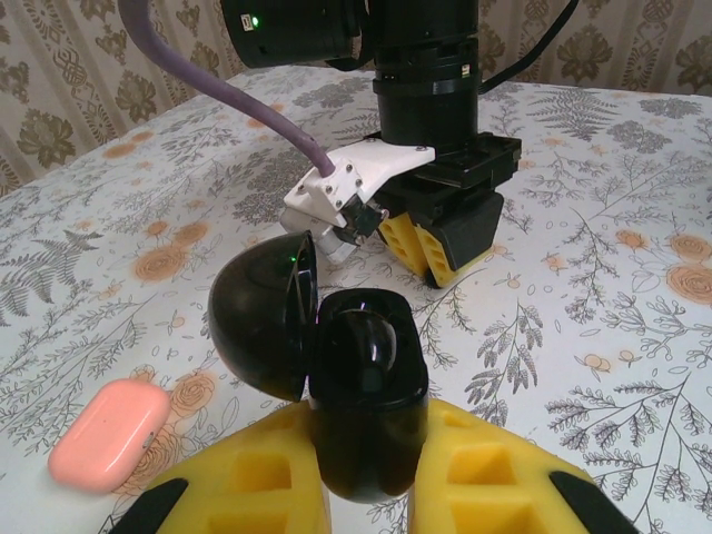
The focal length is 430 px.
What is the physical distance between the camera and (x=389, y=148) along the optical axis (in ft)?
0.782

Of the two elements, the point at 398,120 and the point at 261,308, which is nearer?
the point at 261,308

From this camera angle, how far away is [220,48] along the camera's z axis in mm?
736

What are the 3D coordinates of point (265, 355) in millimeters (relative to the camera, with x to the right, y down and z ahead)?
(-14, 13, 63)

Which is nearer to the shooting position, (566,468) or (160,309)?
(566,468)

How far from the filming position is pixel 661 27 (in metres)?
0.525

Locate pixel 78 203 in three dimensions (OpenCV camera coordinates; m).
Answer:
(-0.295, -0.068, 0.451)

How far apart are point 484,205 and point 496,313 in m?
0.074

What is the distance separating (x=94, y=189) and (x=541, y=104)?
0.529m

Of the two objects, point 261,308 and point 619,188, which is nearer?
point 261,308

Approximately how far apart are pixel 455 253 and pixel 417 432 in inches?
7.78

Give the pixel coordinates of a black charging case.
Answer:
(365, 373)

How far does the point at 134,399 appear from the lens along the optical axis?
0.237 metres

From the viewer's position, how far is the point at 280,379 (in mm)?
65

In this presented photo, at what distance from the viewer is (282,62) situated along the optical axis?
0.745 ft

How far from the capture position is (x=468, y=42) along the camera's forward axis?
0.715 ft

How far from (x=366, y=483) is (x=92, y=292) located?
34.3 cm

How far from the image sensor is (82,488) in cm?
21.0
